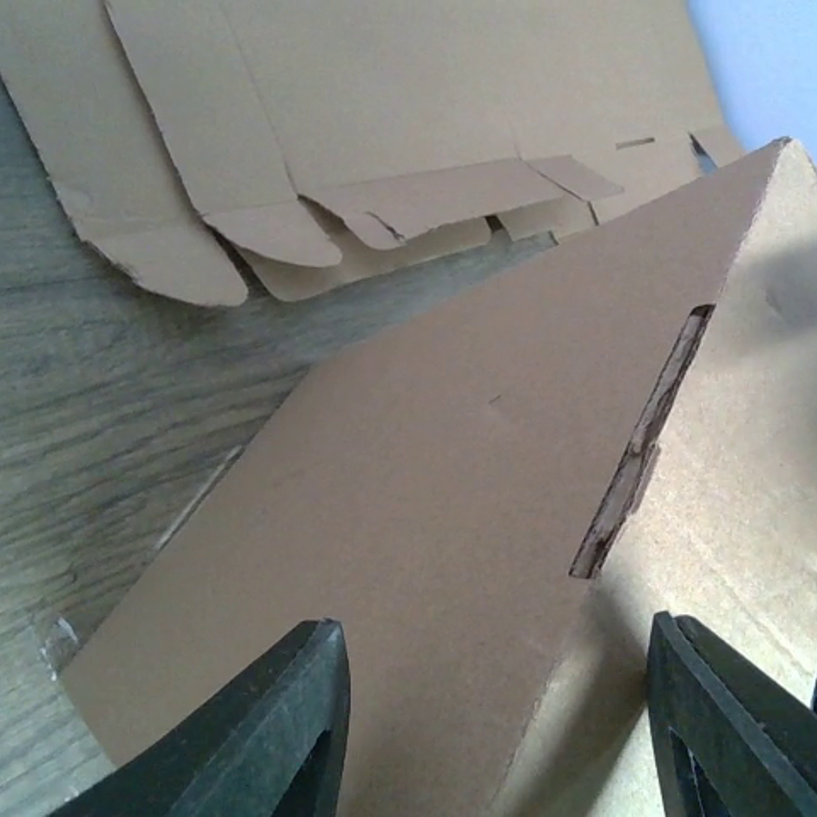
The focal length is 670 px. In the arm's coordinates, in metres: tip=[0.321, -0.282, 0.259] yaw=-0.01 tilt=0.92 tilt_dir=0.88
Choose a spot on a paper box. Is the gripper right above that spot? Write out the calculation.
Paper box: pixel (530, 468)
Spot straight below the gripper: (389, 641)
Error right in the image ≈ 0.027 m
Error up in the image ≈ 0.032 m
Image right, in the arm's axes = (cos(yaw), sin(yaw)) = (cos(-0.01), sin(-0.01)) = (1.000, -0.010)
Image up, in the arm's axes = (-sin(yaw), cos(yaw)) = (0.010, 1.000)
Move = error right · image right + error up · image up = 0.027 · (1.000, -0.010) + 0.032 · (0.010, 1.000) = (0.027, 0.032) m
Goal = tip + move = (0.321, -0.282) + (0.027, 0.032) = (0.348, -0.250) m
Length of the move = √(0.027² + 0.032²) = 0.042 m
Lined up (within 0.02 m)? 0.042 ≥ 0.02, so no
